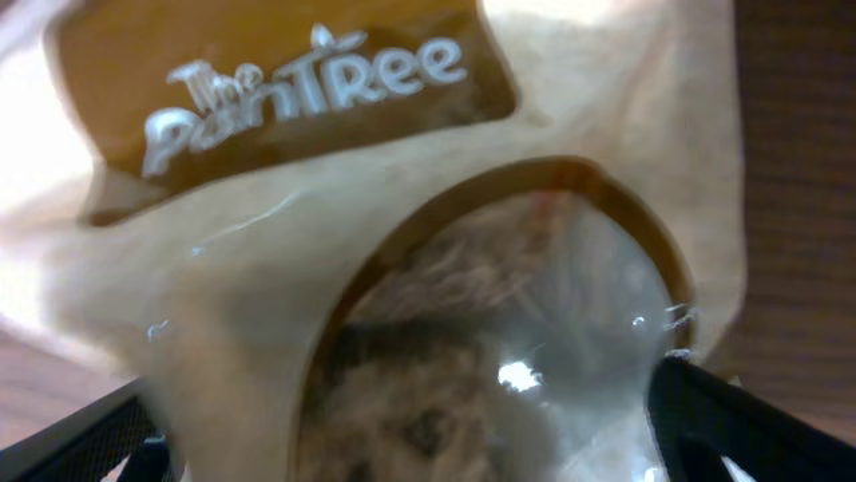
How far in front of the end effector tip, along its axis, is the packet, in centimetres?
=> 1.3 cm more.
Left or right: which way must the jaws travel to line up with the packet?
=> Right.
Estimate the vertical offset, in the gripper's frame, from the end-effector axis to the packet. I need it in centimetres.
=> That's 5.5 cm up, gripper frame.
